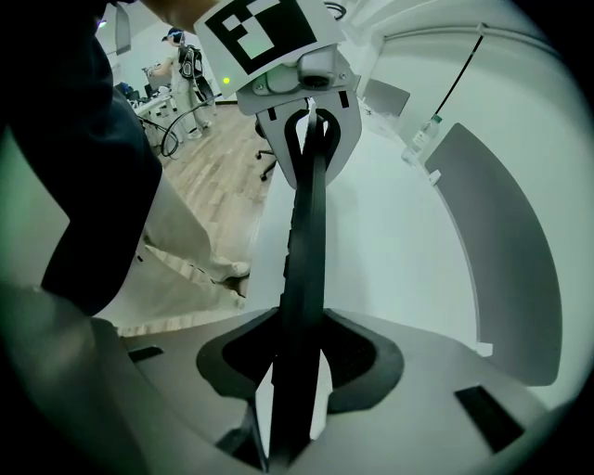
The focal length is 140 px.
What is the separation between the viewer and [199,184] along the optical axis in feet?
4.163

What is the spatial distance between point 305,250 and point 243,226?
3.805 feet

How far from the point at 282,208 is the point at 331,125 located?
164 millimetres

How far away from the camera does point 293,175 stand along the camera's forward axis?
0.525 ft

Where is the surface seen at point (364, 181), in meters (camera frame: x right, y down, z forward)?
(0.175, -0.157, 0.332)

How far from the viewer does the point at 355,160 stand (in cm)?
37.3

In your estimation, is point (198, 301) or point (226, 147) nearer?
point (198, 301)

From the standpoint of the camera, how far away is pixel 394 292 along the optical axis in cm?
21.1

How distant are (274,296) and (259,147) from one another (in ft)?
6.779

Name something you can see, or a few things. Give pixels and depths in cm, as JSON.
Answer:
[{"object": "keyboard", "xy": [307, 251], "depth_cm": 10.0}]

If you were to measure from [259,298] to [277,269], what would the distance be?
4.9 cm

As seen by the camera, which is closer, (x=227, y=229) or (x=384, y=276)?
(x=384, y=276)

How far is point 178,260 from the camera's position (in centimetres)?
93.4

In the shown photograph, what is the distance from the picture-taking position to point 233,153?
5.079ft

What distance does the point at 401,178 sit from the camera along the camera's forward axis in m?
0.377

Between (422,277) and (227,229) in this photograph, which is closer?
(422,277)

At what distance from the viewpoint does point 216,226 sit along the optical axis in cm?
110.9

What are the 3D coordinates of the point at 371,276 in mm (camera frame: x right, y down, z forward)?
(126, 60, 220)
